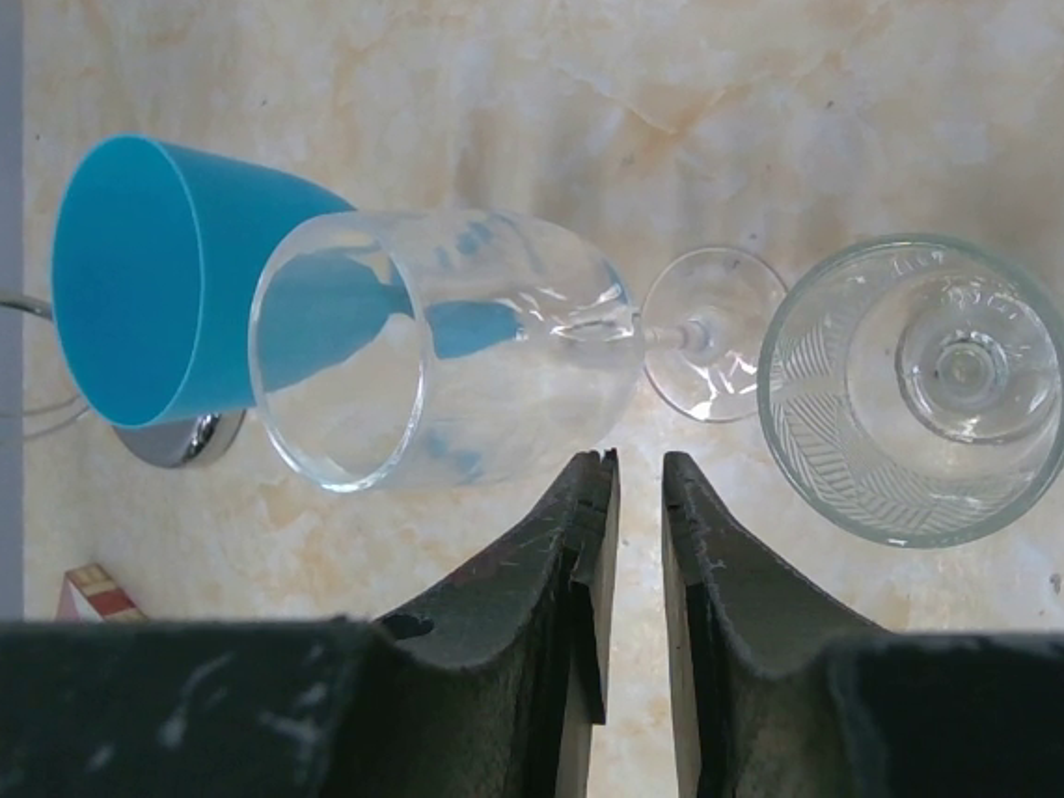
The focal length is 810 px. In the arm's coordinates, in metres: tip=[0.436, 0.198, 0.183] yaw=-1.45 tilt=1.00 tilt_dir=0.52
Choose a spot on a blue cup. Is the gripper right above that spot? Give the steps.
Blue cup: at (207, 228)
Going straight down, the gripper lands at: (875, 420)
Error right in the image ≈ -0.133 m
Error up in the image ≈ 0.054 m
Image right, in the arm's axes = (cos(yaw), sin(yaw)) = (cos(-1.45), sin(-1.45)) = (0.121, -0.993)
Image up, in the arm's axes = (-sin(yaw), cos(yaw)) = (0.993, 0.121)
Move = error right × image right + error up × image up = -0.133 × (0.121, -0.993) + 0.054 × (0.993, 0.121) = (0.038, 0.139) m
Goal = tip + move = (0.436, 0.198) + (0.038, 0.139) = (0.474, 0.337) m
Length of the move = √(0.038² + 0.139²) = 0.144 m
Lined up (within 0.02 m)? 0.144 ≥ 0.02, so no
